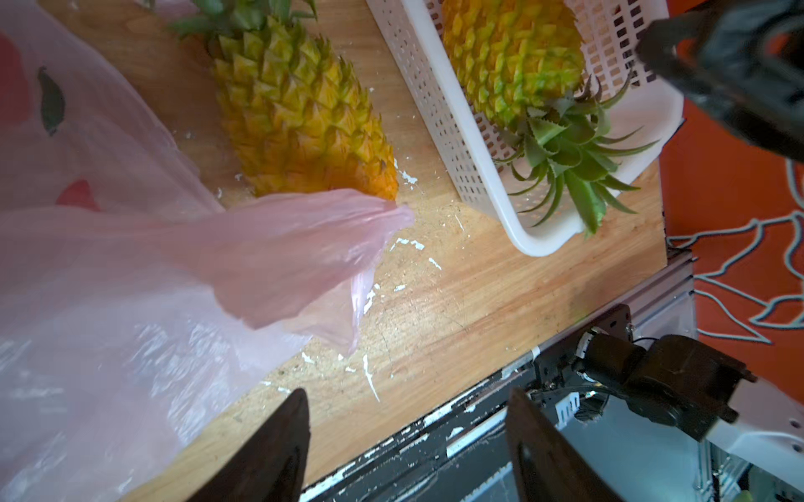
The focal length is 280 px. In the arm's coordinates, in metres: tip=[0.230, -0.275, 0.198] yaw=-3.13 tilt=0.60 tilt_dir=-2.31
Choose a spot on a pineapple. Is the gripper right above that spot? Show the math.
Pineapple: at (302, 126)
Spot straight below the gripper: (323, 295)
Offset right in the image ~ -0.023 m
Offset up in the image ~ 0.109 m
Image right, in the arm's axes = (cos(yaw), sin(yaw)) = (cos(-3.13), sin(-3.13)) = (-1.000, -0.012)
Image up, in the arm's axes = (-sin(yaw), cos(yaw)) = (0.012, -1.000)
Move = offset right * image right + offset up * image up = -0.023 * (-1.000, -0.012) + 0.109 * (0.012, -1.000) = (0.024, -0.109) m
New position = tip + move = (0.230, -0.275) + (0.024, -0.109) = (0.254, -0.384) m
Length of the move = sqrt(0.024**2 + (-0.109)**2) = 0.112 m
Lined up (within 0.02 m)? 0.112 >= 0.02, so no
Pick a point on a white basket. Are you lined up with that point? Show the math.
White basket: at (612, 21)
Spot straight below the gripper: (323, 295)
Offset right in the image ~ 0.292 m
Offset up in the image ~ 0.261 m
Image right, in the arm's axes = (cos(yaw), sin(yaw)) = (cos(-3.13), sin(-3.13)) = (-1.000, -0.012)
Image up, in the arm's axes = (-sin(yaw), cos(yaw)) = (0.012, -1.000)
Move = offset right * image right + offset up * image up = 0.292 * (-1.000, -0.012) + 0.261 * (0.012, -1.000) = (-0.289, -0.265) m
New position = tip + move = (0.230, -0.275) + (-0.289, -0.265) = (-0.059, -0.540) m
Length of the move = sqrt((-0.289)**2 + (-0.265)**2) = 0.392 m
Lined up (within 0.02 m)? 0.392 >= 0.02, so no
